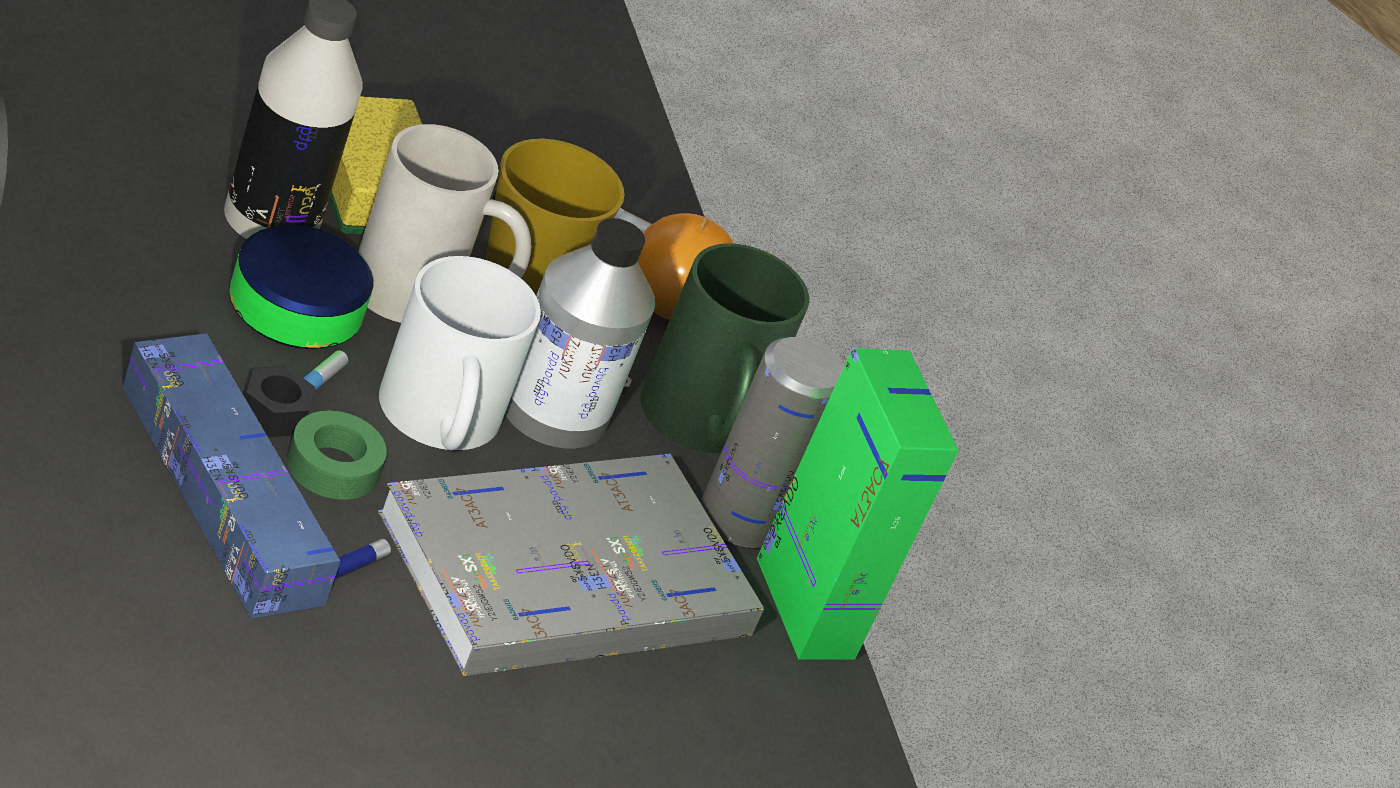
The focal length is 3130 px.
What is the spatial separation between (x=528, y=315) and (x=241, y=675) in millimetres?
311

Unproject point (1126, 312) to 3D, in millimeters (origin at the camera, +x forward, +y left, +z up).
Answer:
(3459, -471, 90)

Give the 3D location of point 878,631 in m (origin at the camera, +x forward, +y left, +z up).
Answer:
(2.936, -0.167, -0.223)

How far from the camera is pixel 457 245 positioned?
1.94 meters

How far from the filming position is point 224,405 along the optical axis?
1.81m

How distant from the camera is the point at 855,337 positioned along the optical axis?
3.27 meters

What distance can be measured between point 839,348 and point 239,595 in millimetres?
1556

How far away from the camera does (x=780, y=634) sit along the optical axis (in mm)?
1869

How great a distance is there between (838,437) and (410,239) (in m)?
0.31

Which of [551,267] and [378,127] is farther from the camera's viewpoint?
[378,127]

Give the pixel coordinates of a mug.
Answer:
(431,211)

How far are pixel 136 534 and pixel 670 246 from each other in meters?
0.43

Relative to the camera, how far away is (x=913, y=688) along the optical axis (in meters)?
2.89

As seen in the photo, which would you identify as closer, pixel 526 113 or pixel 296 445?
pixel 296 445

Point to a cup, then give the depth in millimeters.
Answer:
[552, 202], 2047 millimeters

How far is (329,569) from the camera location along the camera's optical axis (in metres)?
1.75

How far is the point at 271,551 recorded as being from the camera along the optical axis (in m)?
1.73

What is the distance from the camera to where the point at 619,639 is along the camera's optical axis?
180.3 centimetres

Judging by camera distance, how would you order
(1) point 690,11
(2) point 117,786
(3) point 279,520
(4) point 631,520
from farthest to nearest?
(1) point 690,11 > (4) point 631,520 > (3) point 279,520 > (2) point 117,786
